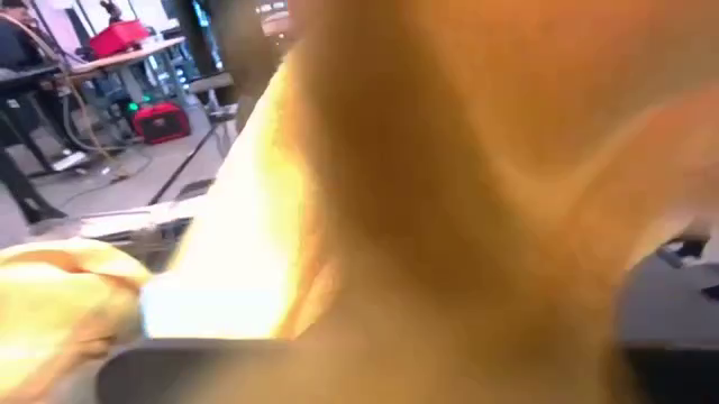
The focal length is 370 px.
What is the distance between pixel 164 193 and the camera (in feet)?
9.574

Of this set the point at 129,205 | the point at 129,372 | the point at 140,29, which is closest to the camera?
the point at 129,372

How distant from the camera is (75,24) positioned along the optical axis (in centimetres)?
397.7

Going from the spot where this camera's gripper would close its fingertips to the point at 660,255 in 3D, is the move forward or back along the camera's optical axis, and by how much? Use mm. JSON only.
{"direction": "forward", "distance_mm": 224}

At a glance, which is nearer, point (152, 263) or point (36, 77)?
point (152, 263)

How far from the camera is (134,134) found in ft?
14.215

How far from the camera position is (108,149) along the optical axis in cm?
411.6

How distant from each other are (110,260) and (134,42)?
4881 mm

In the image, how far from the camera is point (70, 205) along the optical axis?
10.048 ft

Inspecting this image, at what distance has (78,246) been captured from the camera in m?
0.306

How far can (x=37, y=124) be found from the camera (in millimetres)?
3641

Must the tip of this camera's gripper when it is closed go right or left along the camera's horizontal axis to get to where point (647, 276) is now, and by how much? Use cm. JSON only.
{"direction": "right", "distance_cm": 24.1}

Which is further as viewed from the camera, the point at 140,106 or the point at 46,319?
the point at 140,106

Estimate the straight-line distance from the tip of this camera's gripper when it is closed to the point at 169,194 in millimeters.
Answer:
3179

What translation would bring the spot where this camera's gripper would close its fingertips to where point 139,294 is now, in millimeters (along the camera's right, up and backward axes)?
(-221, -65, -233)

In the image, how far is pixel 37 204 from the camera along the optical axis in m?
2.835

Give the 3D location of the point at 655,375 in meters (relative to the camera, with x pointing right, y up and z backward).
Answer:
(0.028, -0.016, -0.035)

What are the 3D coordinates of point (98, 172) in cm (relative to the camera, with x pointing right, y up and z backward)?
(-265.6, 33.7, -362.5)

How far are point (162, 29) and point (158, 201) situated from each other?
3.025 metres

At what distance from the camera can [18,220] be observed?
9.682 feet

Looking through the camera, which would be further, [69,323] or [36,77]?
[36,77]

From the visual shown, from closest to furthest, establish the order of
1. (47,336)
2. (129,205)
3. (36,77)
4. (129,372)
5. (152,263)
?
(129,372)
(47,336)
(152,263)
(129,205)
(36,77)

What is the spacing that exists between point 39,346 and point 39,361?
0.45 inches

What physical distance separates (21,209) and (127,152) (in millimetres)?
1423

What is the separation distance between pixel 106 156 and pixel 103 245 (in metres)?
4.469

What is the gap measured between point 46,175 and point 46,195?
480mm

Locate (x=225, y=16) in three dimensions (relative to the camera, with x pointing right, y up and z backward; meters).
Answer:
(-0.144, 0.199, -0.379)
